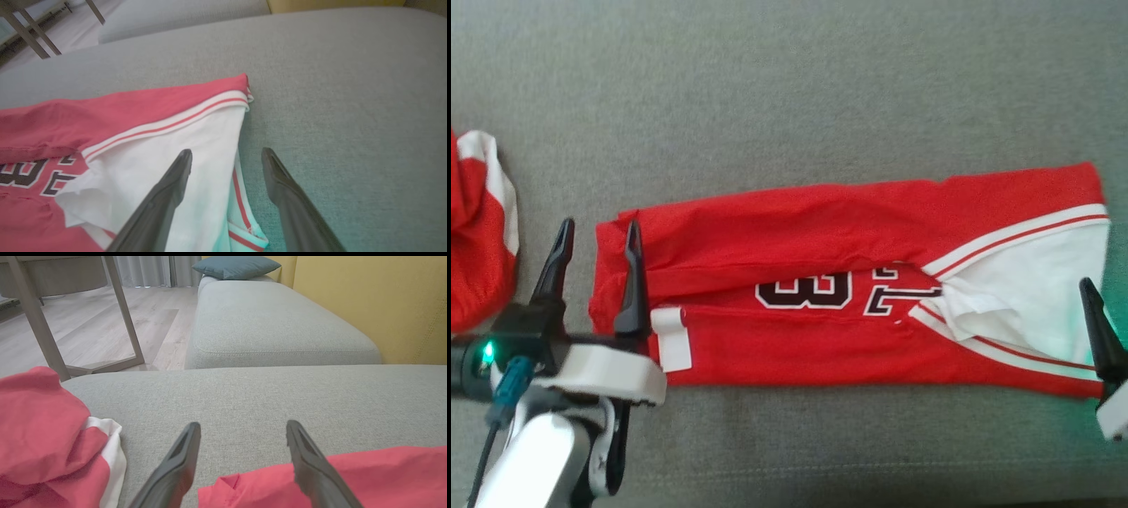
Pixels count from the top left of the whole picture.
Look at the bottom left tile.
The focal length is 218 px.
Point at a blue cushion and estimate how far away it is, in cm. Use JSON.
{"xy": [234, 266], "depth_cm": 142.9}
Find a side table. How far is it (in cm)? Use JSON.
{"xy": [37, 274], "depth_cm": 64.6}
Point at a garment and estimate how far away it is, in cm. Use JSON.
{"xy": [380, 488], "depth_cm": 17.4}
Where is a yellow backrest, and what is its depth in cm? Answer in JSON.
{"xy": [404, 297], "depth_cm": 57.5}
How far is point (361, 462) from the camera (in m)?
0.187
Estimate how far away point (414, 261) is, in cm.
54.1
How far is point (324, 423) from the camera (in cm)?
26.4
